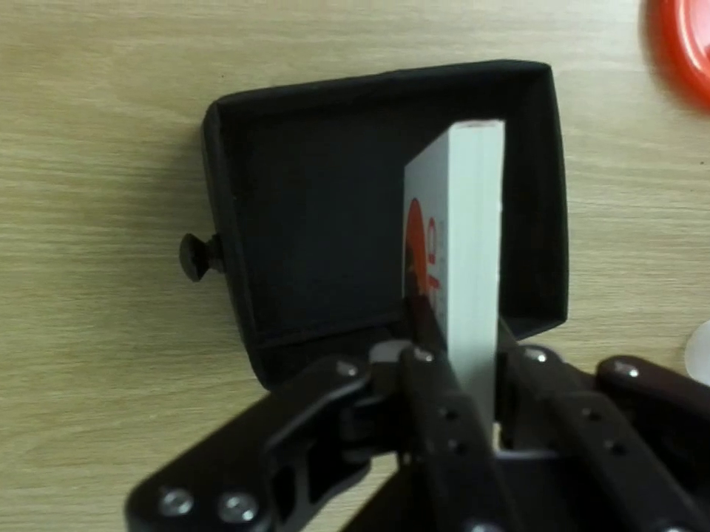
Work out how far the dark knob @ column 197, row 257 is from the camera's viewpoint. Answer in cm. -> 27.5 cm
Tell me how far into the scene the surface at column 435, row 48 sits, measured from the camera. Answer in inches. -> 12.2 in
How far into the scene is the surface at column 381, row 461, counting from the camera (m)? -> 0.344 m
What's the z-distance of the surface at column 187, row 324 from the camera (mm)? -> 300 mm
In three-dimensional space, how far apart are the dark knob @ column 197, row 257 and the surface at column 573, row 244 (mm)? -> 237 mm
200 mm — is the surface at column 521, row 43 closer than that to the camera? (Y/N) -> N
